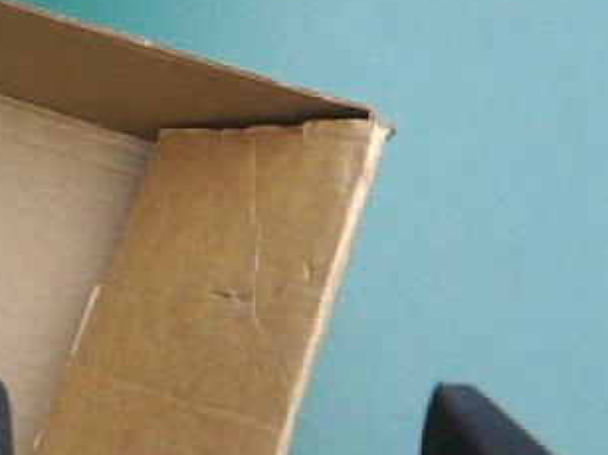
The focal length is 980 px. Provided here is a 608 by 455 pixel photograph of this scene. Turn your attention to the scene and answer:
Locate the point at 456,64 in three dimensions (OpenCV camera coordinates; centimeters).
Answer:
(6.0, -6.5, 39.2)

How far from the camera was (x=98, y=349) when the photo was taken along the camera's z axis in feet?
1.067

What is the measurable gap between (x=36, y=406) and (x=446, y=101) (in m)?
0.194

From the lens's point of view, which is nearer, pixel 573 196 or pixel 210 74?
pixel 210 74

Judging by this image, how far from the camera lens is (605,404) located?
371 millimetres

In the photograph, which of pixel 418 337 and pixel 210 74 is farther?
pixel 418 337

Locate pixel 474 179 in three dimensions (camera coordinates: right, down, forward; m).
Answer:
(0.065, -0.019, 0.383)

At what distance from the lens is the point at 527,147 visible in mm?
388

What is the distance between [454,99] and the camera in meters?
0.389

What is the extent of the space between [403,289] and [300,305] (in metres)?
0.120

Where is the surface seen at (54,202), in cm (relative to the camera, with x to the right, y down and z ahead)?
(-9.5, -0.9, 36.6)

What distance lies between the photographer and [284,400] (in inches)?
9.73

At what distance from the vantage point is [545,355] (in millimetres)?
373

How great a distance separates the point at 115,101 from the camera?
33.5 centimetres

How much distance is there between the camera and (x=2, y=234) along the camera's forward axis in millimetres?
361

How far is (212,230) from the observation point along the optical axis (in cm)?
30.3

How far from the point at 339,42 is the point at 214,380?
17.1 cm

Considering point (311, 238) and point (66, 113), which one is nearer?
point (311, 238)

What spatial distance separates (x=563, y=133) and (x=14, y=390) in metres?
0.229

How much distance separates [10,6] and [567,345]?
0.761 ft

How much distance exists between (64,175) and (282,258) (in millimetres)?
132
